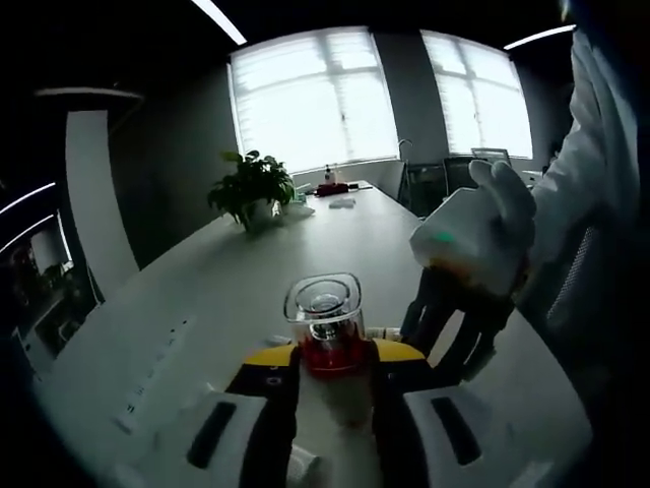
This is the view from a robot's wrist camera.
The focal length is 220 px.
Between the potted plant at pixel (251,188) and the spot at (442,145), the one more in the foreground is the potted plant at pixel (251,188).
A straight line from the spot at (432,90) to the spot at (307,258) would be 2.5 m long.
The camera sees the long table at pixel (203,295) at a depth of 0.4 m.
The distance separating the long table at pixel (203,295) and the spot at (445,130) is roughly 2.7 m.
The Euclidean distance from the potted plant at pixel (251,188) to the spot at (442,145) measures 2.3 m.
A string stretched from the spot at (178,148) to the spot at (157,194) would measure 0.8 m.
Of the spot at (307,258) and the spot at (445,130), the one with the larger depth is the spot at (445,130).
